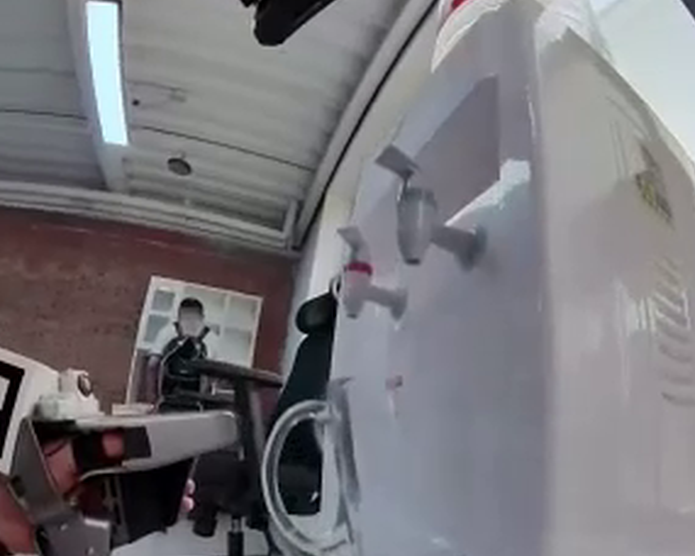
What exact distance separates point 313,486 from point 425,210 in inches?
38.29

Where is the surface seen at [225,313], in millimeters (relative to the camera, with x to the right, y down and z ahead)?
(-1154, 296, 3639)

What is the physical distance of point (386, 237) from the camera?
34.8 cm

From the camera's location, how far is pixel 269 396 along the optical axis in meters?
3.51

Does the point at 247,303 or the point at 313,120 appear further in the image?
the point at 247,303

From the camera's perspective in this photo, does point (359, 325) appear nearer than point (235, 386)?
Yes

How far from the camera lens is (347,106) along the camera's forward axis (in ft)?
9.49

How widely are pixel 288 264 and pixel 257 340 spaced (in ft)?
3.01

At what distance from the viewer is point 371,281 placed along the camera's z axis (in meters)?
0.34

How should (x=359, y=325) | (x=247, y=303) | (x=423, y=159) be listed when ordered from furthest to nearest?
(x=247, y=303) → (x=359, y=325) → (x=423, y=159)

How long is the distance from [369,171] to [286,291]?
3.71 metres

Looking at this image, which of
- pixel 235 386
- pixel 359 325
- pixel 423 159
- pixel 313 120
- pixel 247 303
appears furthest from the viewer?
pixel 247 303

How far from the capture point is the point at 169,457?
8.72 inches

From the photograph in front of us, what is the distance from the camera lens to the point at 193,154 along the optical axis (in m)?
3.58

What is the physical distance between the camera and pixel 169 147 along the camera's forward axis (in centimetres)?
350.7

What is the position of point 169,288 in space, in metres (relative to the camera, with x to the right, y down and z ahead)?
(-1.652, 0.036, 3.567)

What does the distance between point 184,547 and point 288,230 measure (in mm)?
3043

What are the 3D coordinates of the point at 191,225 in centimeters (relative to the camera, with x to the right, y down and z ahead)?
(-156.1, -56.5, 394.7)

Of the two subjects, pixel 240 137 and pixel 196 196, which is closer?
pixel 240 137

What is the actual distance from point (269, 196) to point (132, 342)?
190.5 centimetres

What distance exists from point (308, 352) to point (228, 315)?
2357 millimetres

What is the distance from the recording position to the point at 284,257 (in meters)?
4.26

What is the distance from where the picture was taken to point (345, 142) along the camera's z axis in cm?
293.8
